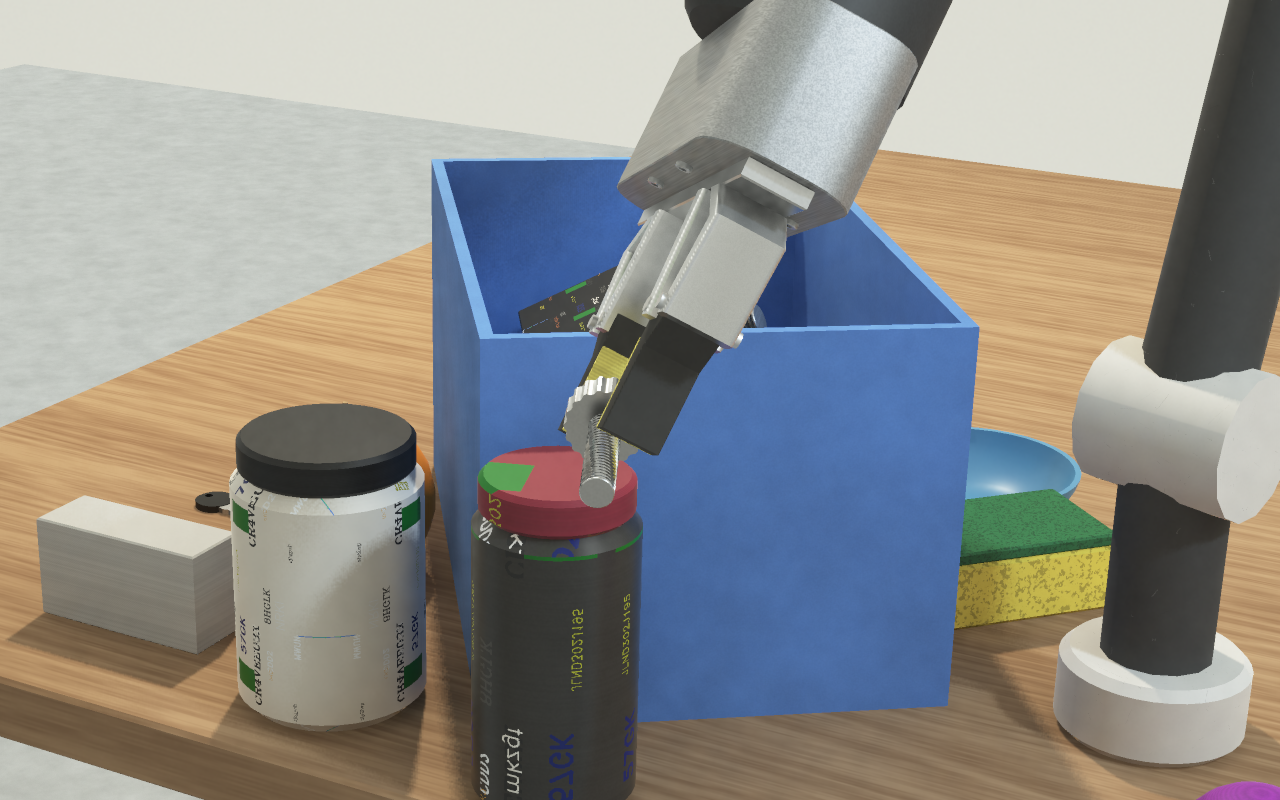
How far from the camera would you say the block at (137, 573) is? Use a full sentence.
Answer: In this image, the depth of the block at (137, 573) is roughly 92.5 centimetres.
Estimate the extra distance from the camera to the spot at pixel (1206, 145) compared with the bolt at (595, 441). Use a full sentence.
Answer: Behind the bolt at (595, 441), at a greater camera distance, sits the spot at pixel (1206, 145), by 22.8 centimetres.
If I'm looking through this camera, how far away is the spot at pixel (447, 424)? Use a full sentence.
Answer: The range from the camera to the spot at pixel (447, 424) is 101.8 centimetres.
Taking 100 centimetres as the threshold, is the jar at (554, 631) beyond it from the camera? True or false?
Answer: false
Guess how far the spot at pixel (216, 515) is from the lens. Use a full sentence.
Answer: Measured from the camera, the spot at pixel (216, 515) is 107.1 centimetres away.
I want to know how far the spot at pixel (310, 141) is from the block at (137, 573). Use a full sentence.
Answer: A string stretched from the spot at pixel (310, 141) to the block at (137, 573) would measure 514.1 centimetres.
